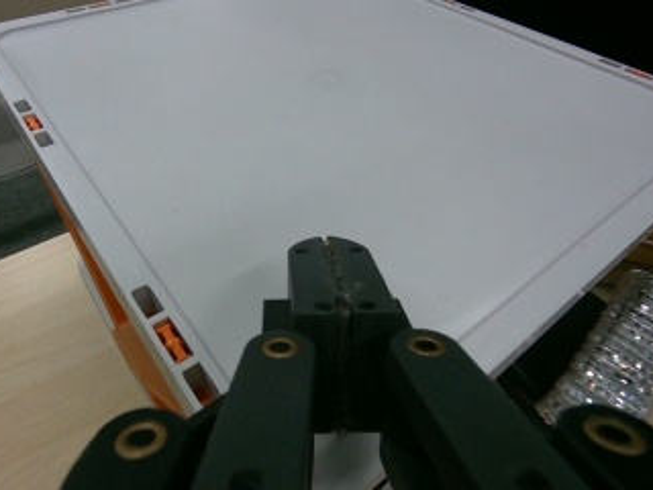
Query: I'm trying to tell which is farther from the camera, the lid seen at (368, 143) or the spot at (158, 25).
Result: the spot at (158, 25)
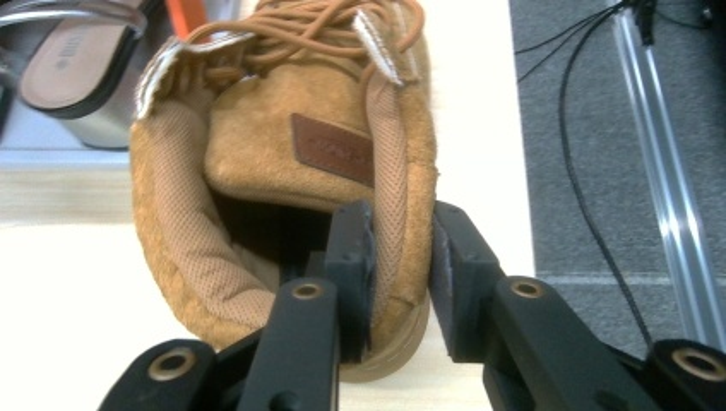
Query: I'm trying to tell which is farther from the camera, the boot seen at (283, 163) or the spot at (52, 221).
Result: the spot at (52, 221)
